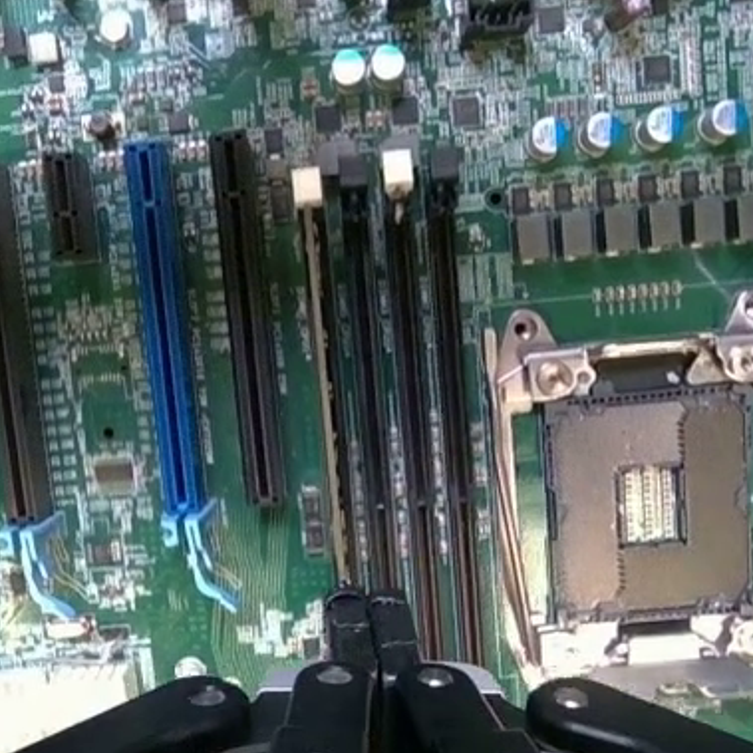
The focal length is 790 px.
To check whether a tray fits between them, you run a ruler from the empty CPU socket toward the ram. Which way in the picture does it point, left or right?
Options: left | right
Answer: left
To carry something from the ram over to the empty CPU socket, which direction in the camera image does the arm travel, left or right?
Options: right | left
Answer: right
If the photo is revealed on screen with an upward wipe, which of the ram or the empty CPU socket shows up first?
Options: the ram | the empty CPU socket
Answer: the empty CPU socket
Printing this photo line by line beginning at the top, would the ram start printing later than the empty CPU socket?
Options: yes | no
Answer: no
